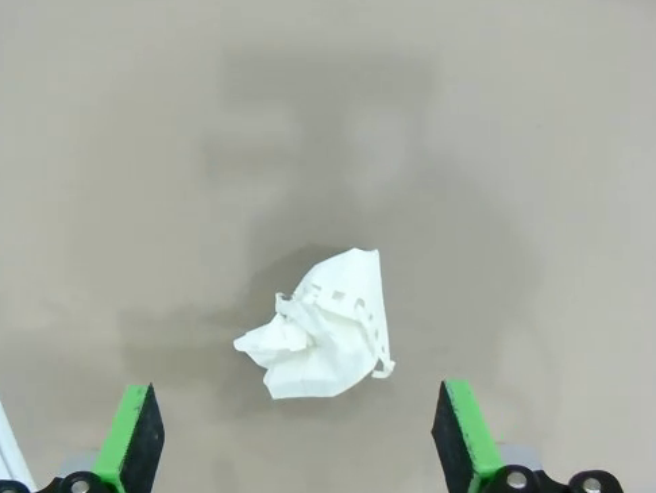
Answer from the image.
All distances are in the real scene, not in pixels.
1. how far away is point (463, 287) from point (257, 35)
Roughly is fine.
Close to 13 cm.
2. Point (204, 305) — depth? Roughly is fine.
The camera is 19 cm from point (204, 305).
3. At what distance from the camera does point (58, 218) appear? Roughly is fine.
Somewhere near 18 cm.
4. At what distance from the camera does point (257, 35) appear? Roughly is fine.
That's 17 cm.
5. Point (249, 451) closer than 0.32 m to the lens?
yes
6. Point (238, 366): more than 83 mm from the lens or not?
yes
